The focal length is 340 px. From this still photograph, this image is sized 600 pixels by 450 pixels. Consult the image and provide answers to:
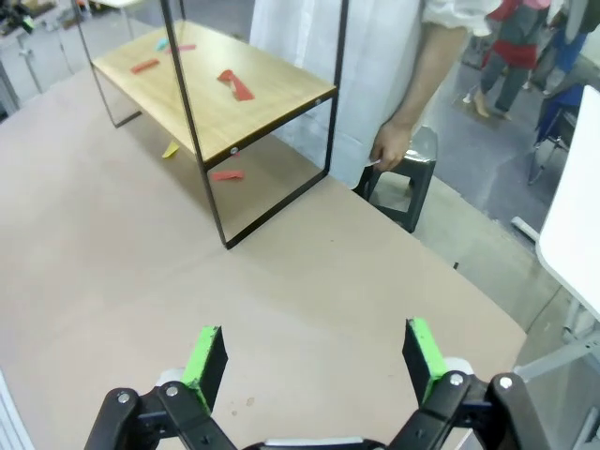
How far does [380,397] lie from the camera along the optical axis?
1.148 ft

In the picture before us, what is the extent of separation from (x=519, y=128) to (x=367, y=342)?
8.088ft

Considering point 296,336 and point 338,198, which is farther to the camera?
point 338,198

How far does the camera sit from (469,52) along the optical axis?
98.95 inches

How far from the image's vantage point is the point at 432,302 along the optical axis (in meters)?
0.42

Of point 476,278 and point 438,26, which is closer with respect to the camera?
point 438,26

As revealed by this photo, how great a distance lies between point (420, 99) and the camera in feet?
1.94

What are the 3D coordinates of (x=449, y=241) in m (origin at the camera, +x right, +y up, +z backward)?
(0.709, -0.040, -1.501)

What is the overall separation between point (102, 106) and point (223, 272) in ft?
1.78

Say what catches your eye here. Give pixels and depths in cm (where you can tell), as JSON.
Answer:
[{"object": "red scrap", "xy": [227, 174], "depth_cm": 53.2}, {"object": "dark stool", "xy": [412, 178]}]

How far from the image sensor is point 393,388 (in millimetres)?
356

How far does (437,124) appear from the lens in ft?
6.64

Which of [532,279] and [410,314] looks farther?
[532,279]

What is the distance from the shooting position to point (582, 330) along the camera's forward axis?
118.6 centimetres

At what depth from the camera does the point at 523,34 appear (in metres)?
1.52

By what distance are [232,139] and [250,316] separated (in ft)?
0.69

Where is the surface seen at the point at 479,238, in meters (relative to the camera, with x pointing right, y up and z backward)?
(0.884, -0.028, -1.509)

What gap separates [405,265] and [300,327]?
168mm
